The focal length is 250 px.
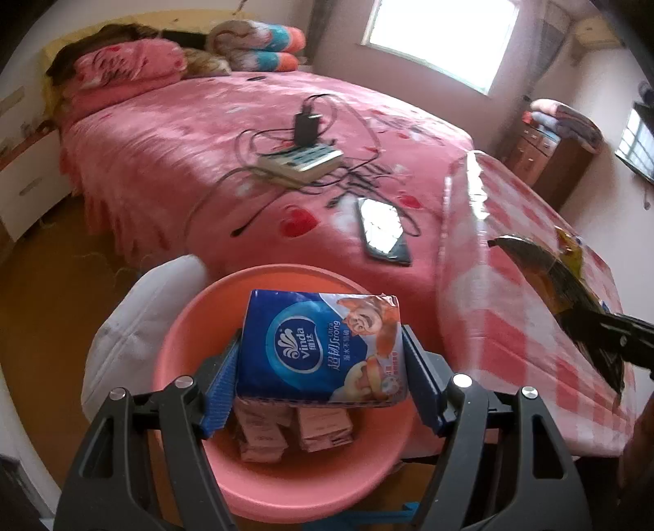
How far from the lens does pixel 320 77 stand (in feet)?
4.820

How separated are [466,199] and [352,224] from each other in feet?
0.597

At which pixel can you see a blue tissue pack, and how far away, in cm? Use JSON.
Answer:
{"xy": [322, 347], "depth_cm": 10.0}

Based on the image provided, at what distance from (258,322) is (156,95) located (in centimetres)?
125.3

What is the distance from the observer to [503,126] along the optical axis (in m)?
1.741

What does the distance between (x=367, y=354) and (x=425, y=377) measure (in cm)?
2.8

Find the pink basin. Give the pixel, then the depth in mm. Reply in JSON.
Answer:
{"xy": [196, 334], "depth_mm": 185}

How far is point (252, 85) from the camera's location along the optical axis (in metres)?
0.893

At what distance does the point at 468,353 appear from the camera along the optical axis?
0.155 metres

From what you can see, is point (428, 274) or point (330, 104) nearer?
point (428, 274)

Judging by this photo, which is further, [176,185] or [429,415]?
[176,185]

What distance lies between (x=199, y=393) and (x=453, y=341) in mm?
197

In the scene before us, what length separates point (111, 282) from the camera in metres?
0.636

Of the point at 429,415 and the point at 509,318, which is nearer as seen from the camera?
the point at 429,415

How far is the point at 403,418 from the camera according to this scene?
0.567 ft

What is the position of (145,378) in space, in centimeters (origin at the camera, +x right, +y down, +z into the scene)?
(-18.6, 11.6, 19.4)

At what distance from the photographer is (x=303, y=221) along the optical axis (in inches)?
12.61

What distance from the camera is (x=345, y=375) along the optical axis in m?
0.094

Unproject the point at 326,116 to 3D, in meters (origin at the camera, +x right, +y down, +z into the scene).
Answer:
(0.010, -0.481, 0.698)
